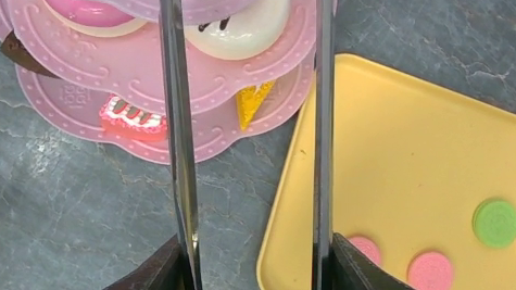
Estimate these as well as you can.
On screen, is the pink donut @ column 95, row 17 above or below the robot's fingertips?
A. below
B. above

B.

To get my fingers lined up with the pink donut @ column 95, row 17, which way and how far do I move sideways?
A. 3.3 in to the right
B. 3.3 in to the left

B.

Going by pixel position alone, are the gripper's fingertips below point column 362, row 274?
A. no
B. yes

A.

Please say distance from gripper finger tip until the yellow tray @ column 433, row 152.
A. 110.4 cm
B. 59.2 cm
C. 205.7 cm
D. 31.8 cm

D.

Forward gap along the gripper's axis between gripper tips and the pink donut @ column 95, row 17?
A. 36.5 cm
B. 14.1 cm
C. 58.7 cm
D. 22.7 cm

B.

